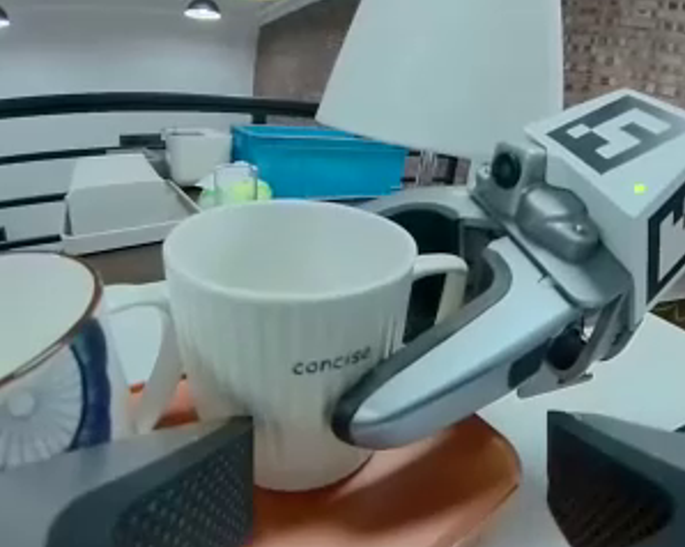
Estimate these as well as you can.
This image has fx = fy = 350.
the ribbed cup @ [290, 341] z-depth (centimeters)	9
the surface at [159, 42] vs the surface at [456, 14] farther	surface at [159, 42]
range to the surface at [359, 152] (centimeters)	82
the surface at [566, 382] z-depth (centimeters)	13
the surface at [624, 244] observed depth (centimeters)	10
